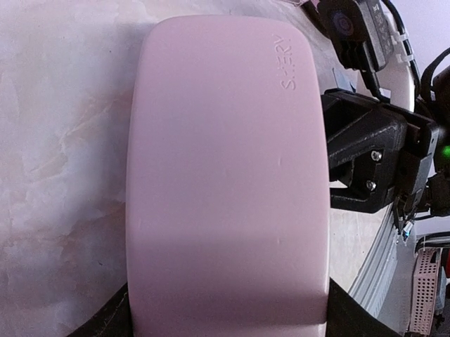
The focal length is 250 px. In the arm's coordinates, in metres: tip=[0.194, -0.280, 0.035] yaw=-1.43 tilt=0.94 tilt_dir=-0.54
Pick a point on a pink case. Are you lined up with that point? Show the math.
Pink case: at (228, 194)
Spot straight below the gripper: (228, 291)
Gap right in the image ≈ -0.017 m
Gap up in the image ≈ 0.038 m
Image right, in the arm's axes = (cos(yaw), sin(yaw)) = (cos(-1.43), sin(-1.43)) = (0.140, -0.990)
Image up, in the arm's axes = (-sin(yaw), cos(yaw)) = (0.990, 0.140)
Move = gap right × image right + gap up × image up = -0.017 × (0.140, -0.990) + 0.038 × (0.990, 0.140) = (0.035, 0.022) m
Goal = tip + move = (0.194, -0.280) + (0.035, 0.022) = (0.229, -0.258) m
Distance to move = √(0.035² + 0.022²) = 0.041 m
Lined up (within 0.02 m)? 0.041 ≥ 0.02, so no
